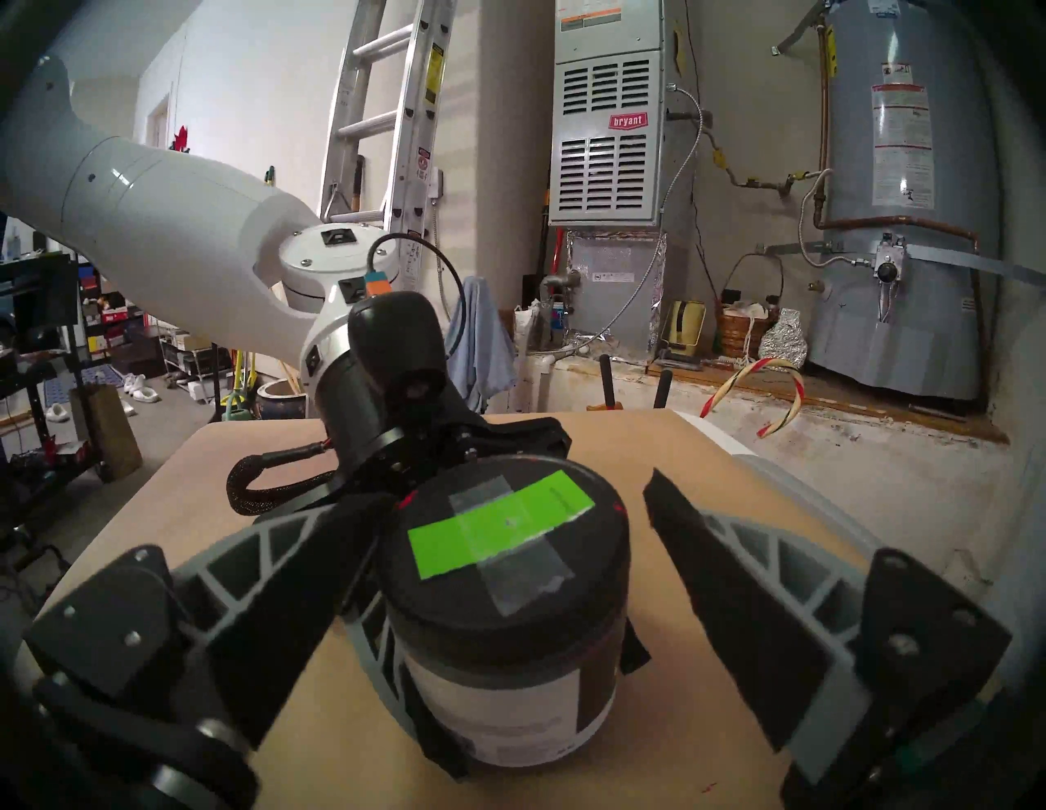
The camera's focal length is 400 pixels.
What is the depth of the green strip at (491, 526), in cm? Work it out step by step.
Actual span ≈ 4.6 cm
Edge pixels: (414, 557), (583, 491)
Span in the image = √((583 − 414)² + (557 − 491)²) = 181 px
Distance = focal length × actual span ÷ span in the image = 400 × 4.6 ÷ 181 = 10.2 cm
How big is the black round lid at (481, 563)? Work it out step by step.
Actual span ≈ 6.0 cm
Edge pixels: (379, 576), (628, 546)
Span in the image = √((628 − 379)² + (576 − 546)²) = 251 px
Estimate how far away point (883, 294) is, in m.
0.942
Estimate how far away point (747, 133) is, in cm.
145.4
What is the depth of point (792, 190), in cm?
142.7
